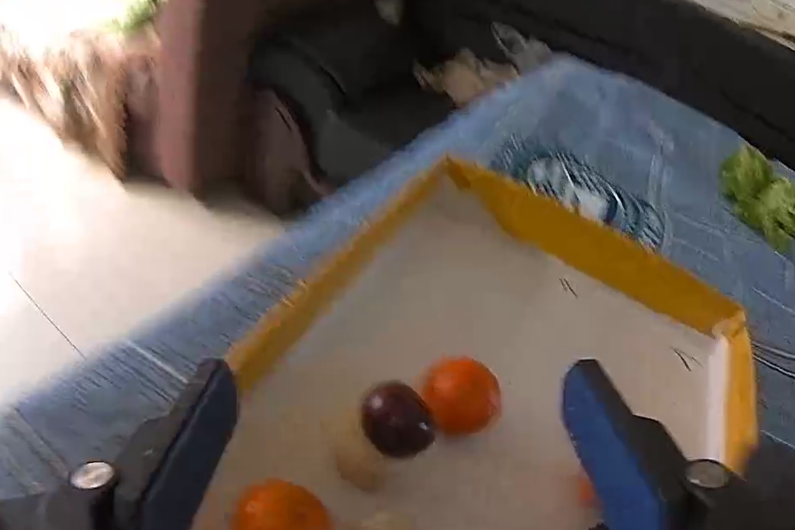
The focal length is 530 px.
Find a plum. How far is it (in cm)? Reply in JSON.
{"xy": [398, 417], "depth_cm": 17.1}
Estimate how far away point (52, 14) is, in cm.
158.2
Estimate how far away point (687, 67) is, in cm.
131.3
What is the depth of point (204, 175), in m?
1.42
